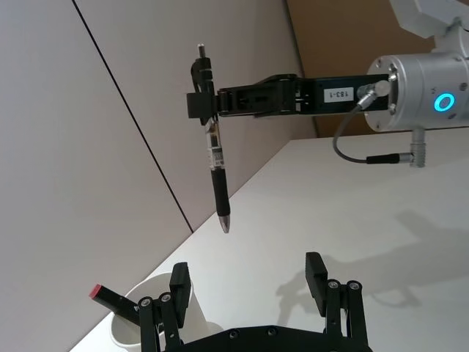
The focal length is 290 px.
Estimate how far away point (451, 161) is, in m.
0.526
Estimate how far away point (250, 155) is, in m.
0.724
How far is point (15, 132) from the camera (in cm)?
37.3
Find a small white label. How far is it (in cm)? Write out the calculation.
Location: (335, 93)
Edges: (324, 95), (353, 94)
Span in pixels = √((353 − 324)² + (95 − 94)²) = 29 px
Physical span ≈ 2.1 cm
Depth = focal length × physical span / span in pixels = 290 × 2.1 / 29 = 21.0 cm
